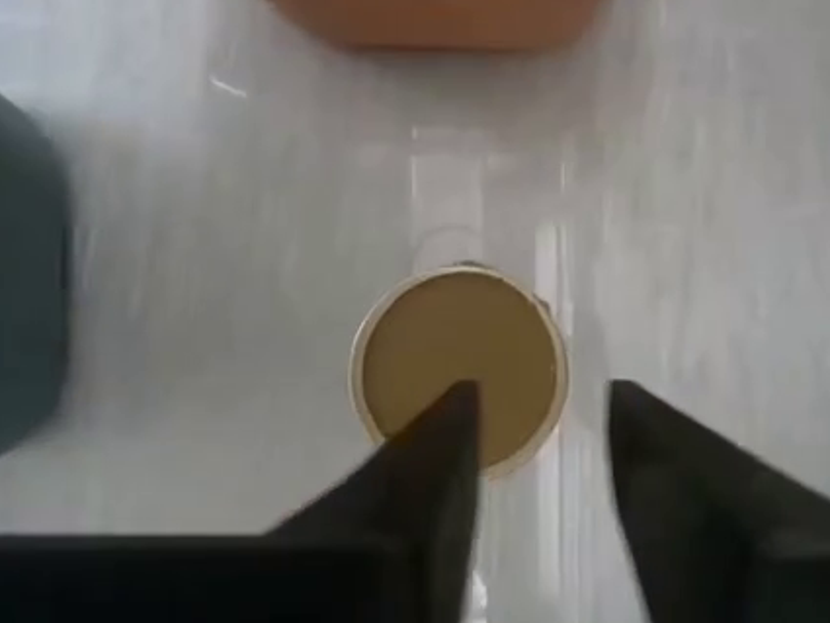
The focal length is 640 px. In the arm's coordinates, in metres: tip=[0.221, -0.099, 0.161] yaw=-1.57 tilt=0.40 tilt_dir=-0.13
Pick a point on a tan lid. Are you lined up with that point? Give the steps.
Tan lid: pixel (459, 327)
Going straight down, the gripper lands at: (521, 386)
Gap right in the image ≈ -0.016 m
Gap up in the image ≈ 0.015 m
Image right, in the arm's axes = (cos(yaw), sin(yaw)) = (cos(-1.57), sin(-1.57)) = (0.001, -1.000)
Image up, in the arm's axes = (-sin(yaw), cos(yaw)) = (1.000, 0.001)
Move = gap right × image right + gap up × image up = -0.016 × (0.001, -1.000) + 0.015 × (1.000, 0.001) = (0.015, 0.016) m
New position = tip + move = (0.221, -0.099) + (0.015, 0.016) = (0.236, -0.083) m
Length of the move = √(0.015² + 0.016²) = 0.022 m
Lined up (within 0.02 m)? 0.022 ≥ 0.02, so no
